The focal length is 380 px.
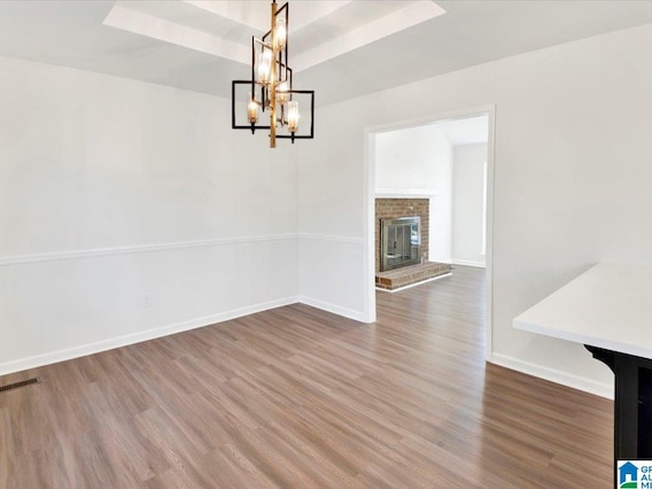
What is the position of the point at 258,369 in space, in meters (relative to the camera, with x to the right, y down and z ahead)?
(-0.56, 1.04, 3.14)

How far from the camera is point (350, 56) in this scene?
123 inches

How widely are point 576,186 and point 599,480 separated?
1876 millimetres

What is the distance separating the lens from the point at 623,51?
250 cm

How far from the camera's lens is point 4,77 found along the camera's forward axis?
2.97m

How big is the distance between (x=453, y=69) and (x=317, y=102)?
5.56 ft

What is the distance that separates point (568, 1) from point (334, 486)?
2.99 m

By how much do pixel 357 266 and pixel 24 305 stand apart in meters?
3.17

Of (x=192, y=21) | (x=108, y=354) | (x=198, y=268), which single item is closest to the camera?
(x=192, y=21)

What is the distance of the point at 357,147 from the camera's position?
4256mm

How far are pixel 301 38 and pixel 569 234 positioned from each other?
8.59 ft

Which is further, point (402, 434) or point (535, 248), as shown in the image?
point (535, 248)

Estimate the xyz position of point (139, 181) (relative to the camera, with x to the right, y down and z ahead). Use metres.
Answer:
(-1.85, -0.62, 3.70)

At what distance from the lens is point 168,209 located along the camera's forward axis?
155 inches

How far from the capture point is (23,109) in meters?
3.07

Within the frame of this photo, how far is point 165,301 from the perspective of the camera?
3.98 metres

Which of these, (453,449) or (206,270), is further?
(206,270)

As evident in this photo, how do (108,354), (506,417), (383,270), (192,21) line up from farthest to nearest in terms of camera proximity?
(383,270)
(108,354)
(192,21)
(506,417)

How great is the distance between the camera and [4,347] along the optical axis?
3077mm

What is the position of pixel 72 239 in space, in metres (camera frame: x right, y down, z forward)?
(-2.28, -0.05, 3.36)

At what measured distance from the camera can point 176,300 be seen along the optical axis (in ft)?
13.3

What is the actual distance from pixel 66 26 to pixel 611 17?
3.58m

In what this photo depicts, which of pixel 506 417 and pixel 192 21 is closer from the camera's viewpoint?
pixel 506 417
